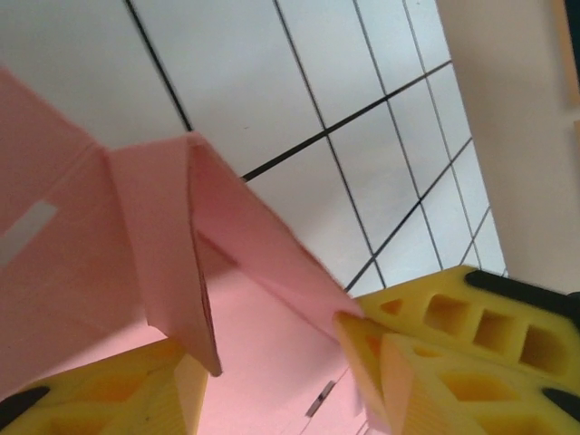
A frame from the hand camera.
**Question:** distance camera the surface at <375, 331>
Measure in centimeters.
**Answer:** Maybe 10.2 centimeters.

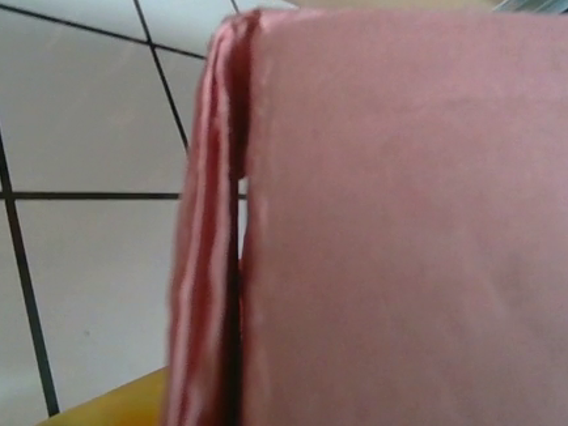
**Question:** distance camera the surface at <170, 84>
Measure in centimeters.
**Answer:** Maybe 28.5 centimeters.

